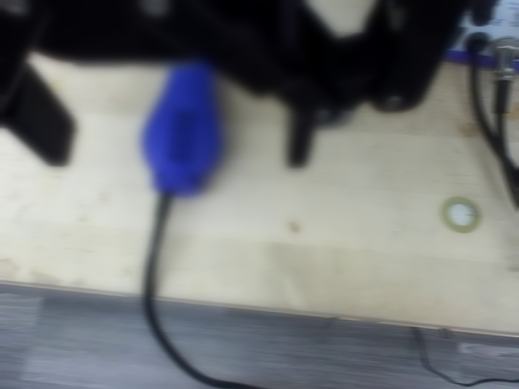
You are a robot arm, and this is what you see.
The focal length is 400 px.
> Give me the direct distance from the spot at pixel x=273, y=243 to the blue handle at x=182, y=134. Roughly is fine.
98 mm
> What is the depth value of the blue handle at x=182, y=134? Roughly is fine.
267 mm
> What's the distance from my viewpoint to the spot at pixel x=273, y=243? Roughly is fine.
280 mm
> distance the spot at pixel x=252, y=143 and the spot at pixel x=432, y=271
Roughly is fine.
157 mm
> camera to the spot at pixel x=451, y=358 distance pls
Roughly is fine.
1105 mm
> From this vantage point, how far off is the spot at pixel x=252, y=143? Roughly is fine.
305 mm
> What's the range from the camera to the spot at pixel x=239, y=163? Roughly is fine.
300 mm
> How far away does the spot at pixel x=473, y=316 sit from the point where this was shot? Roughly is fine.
261 mm
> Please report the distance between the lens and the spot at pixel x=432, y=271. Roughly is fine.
271 mm
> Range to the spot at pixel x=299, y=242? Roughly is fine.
280 mm
